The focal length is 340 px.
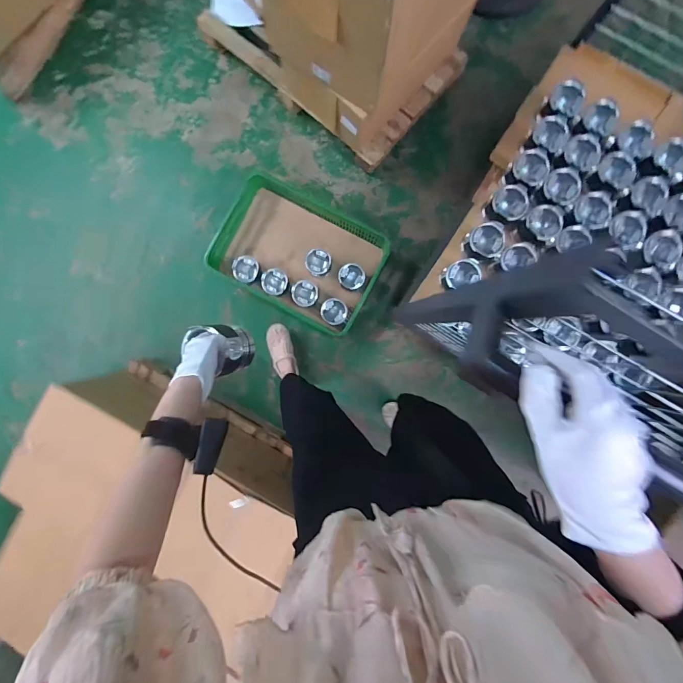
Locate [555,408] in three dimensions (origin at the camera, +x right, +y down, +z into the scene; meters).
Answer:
(0.177, 0.054, 0.295)

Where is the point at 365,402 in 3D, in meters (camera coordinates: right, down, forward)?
(0.091, 0.244, 1.410)

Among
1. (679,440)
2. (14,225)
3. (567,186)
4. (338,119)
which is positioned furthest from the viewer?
(14,225)

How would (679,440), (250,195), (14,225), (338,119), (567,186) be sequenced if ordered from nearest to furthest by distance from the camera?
1. (679,440)
2. (567,186)
3. (338,119)
4. (250,195)
5. (14,225)

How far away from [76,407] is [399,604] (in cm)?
118.9

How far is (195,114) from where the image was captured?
52.22 inches

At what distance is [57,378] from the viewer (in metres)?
1.445

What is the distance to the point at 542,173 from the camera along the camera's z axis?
3.121ft

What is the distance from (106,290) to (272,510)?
3.864 ft

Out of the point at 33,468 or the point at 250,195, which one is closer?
the point at 33,468

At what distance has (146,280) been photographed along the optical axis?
1.385m

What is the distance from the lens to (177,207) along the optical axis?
1.339 meters

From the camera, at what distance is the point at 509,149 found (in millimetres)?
1009

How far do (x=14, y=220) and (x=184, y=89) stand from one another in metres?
0.936

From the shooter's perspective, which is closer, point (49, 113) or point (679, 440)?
point (679, 440)

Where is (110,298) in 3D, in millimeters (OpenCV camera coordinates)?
(-1011, -194, 1398)

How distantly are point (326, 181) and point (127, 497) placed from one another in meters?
1.322

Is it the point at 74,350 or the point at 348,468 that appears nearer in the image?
the point at 348,468

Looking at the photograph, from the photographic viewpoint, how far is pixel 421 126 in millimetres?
1347

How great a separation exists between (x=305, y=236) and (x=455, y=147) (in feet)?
2.230

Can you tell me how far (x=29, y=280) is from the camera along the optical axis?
1386 millimetres

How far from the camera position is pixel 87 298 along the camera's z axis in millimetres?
1408

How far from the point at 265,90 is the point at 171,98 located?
0.403 m
